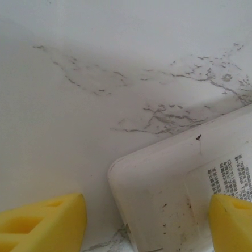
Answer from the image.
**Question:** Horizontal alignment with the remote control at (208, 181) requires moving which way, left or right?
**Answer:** Right

